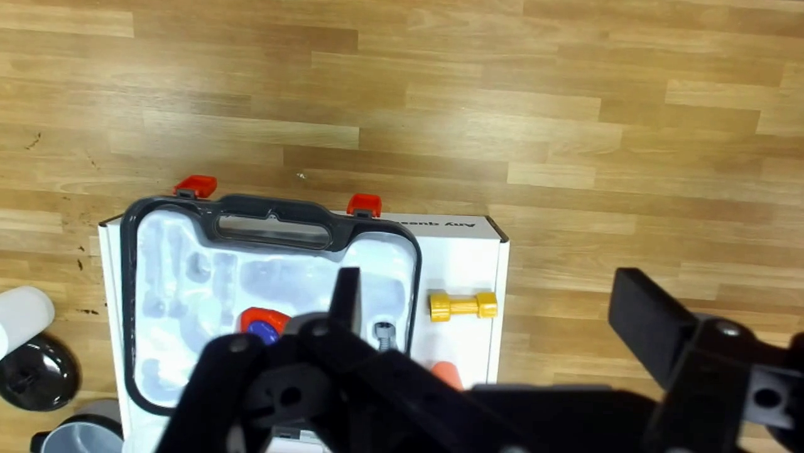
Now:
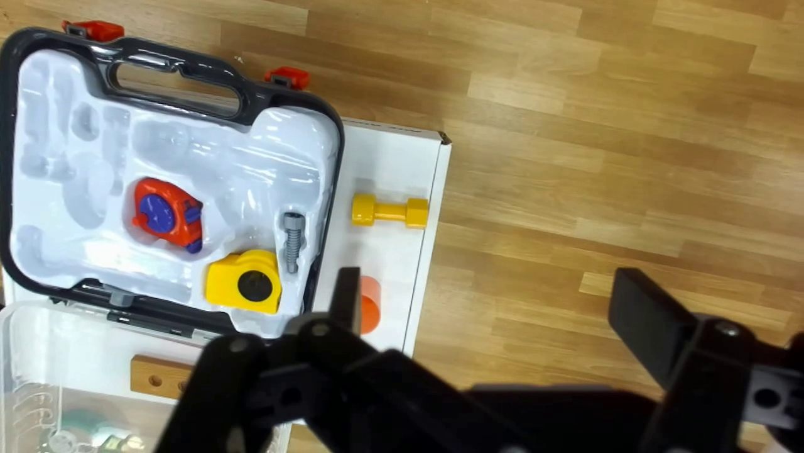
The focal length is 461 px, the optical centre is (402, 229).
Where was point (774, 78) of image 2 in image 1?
[780, 135]
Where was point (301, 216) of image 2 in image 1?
[391, 325]
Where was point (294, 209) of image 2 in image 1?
[384, 320]
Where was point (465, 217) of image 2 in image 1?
[517, 287]
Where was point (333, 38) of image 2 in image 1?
[383, 148]
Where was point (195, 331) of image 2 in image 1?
[302, 433]
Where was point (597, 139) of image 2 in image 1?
[628, 206]
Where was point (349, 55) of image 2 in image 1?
[399, 161]
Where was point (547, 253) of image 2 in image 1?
[595, 311]
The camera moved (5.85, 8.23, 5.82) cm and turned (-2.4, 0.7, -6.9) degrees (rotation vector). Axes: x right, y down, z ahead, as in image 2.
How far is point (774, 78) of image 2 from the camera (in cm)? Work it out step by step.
Same point in image 1: (780, 135)
Lens distortion: small
With the camera's turn undone = (780, 135) rotated by (2.4, -0.7, 6.9) degrees = (783, 162)
Disparity in y = 162 - 78 = 84 px
Pixels from centre = 162 - 229 = -67 px
Depth = (focal length × move down - pixels from centre × move ahead) / disparity = (461 × 8.23 - (-67) × 5.82) / 84 = (3794.03 - (-389.94)) / 84 = 4183.97 / 84 = 49.8 cm
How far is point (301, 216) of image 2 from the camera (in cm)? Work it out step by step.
Same point in image 1: (391, 325)
Lens distortion: small
With the camera's turn undone = (391, 325) rotated by (2.4, -0.7, 6.9) degrees = (375, 303)
Disparity in y = 303 - 216 = 87 px
Pixels from centre = 303 - 229 = 74 px
Depth = (focal length × move down - pixels from centre × move ahead) / disparity = (461 × 8.23 - 74 × 5.82) / 87 = (3794.03 - 430.68) / 87 = 3363.35 / 87 = 38.7 cm
